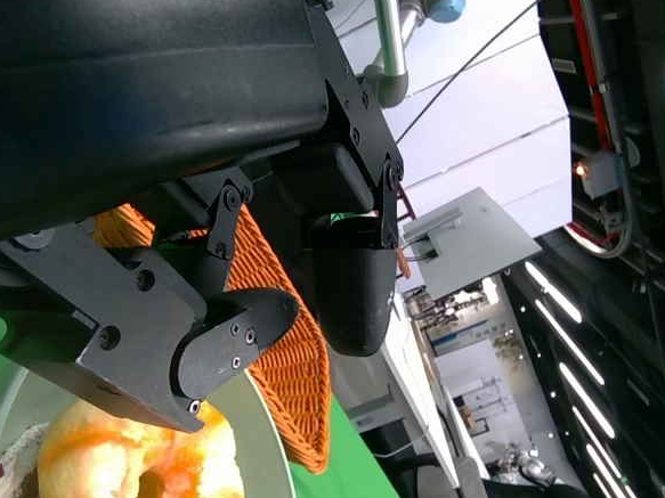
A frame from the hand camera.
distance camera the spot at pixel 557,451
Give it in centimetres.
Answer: Approximately 534.0 centimetres.
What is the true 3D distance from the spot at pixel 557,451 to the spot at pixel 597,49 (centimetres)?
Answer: Best guess: 450.8 centimetres.
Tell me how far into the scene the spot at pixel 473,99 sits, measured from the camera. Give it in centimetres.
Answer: It's 192.4 centimetres away.
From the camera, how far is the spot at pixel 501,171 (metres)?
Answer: Maybe 2.108 metres.
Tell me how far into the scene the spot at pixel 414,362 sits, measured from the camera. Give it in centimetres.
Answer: Depth: 149.2 centimetres.
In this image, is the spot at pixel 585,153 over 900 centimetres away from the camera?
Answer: No
